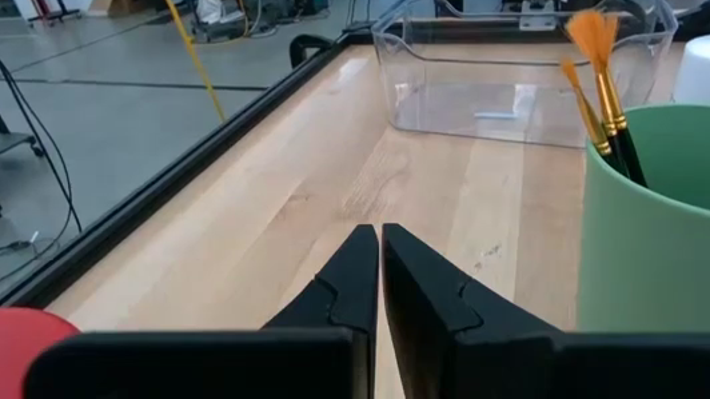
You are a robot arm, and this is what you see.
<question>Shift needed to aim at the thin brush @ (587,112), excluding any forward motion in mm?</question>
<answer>94 millimeters right, then 15 millimeters up</answer>
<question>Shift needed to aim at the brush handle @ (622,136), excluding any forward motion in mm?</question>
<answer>109 millimeters right, then 5 millimeters up</answer>
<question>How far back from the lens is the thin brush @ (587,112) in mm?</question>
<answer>177 millimeters</answer>
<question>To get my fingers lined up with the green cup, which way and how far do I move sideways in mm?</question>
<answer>100 millimeters right</answer>
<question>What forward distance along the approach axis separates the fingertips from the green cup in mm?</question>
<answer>28 millimeters</answer>
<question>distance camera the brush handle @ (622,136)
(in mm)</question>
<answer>178 millimeters</answer>
